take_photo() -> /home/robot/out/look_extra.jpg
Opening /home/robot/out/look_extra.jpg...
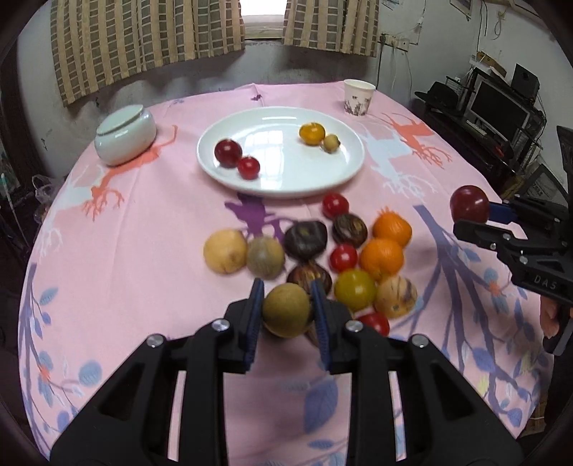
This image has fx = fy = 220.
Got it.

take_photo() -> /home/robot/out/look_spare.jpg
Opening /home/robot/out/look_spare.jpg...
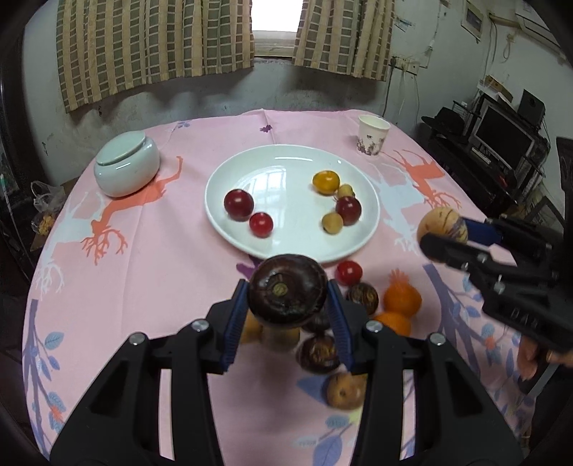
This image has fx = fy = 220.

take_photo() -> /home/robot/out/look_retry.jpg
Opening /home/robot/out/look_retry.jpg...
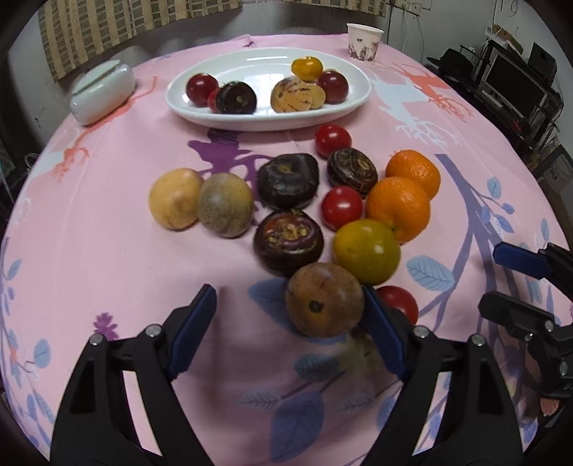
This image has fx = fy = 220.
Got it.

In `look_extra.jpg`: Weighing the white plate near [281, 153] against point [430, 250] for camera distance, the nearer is point [430, 250].
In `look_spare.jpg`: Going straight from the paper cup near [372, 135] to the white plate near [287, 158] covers 191 millimetres.
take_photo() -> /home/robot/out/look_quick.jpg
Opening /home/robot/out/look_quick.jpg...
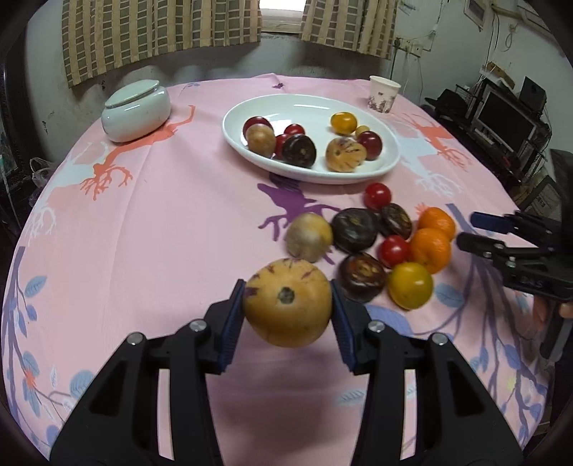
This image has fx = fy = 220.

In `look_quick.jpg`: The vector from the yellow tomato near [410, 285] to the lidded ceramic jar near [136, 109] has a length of 426 millimetres.
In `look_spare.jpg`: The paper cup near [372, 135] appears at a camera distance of 405 millimetres.
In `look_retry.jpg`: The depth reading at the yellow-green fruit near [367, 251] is 108 millimetres.
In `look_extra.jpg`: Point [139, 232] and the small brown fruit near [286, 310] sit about 229 millimetres from each other.
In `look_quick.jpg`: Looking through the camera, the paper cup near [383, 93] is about 374 millimetres away.
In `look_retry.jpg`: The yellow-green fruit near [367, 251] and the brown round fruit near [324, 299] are 34 millimetres apart.
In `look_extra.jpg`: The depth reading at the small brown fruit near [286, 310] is 99 millimetres.
